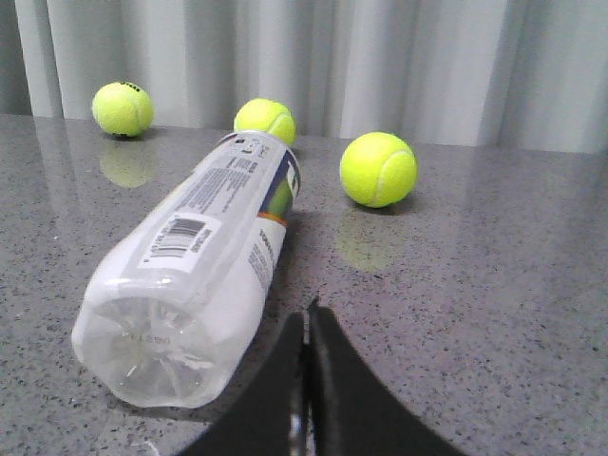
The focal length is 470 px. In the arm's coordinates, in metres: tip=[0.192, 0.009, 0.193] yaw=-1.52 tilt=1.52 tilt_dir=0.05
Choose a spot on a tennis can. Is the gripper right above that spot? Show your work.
Tennis can: pixel (195, 266)
Where the gripper would land: below the image
Error right in the image ≈ -0.045 m
Error up in the image ≈ 0.065 m
Image right, in the arm's axes = (cos(yaw), sin(yaw)) = (cos(-1.52), sin(-1.52)) = (0.051, -0.999)
Image up, in the arm's axes = (-sin(yaw), cos(yaw)) = (0.999, 0.051)
Move = error right * image right + error up * image up = -0.045 * (0.051, -0.999) + 0.065 * (0.999, 0.051) = (0.063, 0.048) m
Goal = tip + move = (0.192, 0.009) + (0.063, 0.048) = (0.255, 0.057) m
Length of the move = sqrt(0.063^2 + 0.048^2) = 0.079 m
Lined up (within 0.02 m)? 0.079 >= 0.02, so no
